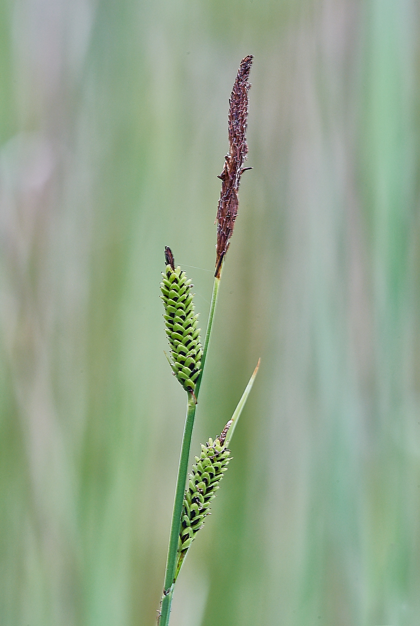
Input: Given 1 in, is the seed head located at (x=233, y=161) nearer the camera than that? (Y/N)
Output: N
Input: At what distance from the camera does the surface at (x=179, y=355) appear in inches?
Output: 3.4
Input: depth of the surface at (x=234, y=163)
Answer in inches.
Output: 3.3
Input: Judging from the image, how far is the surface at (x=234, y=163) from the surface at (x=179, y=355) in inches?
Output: 1.0
